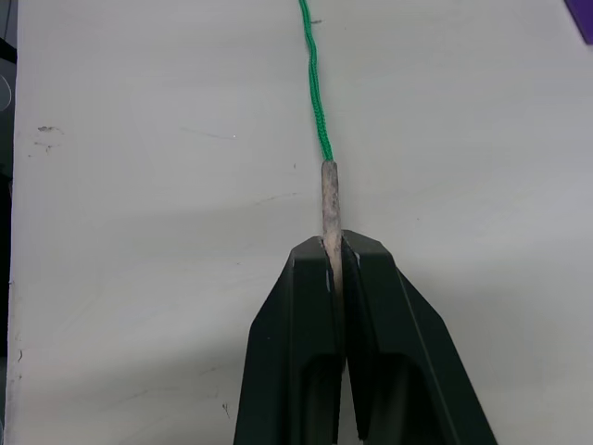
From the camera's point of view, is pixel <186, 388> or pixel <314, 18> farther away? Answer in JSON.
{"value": "pixel <314, 18>"}

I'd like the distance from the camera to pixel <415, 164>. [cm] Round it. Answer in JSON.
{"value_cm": 12}

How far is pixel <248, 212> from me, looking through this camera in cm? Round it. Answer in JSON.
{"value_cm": 11}

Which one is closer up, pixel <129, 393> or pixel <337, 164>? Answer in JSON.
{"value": "pixel <129, 393>"}

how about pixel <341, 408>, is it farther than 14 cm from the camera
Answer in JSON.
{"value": false}

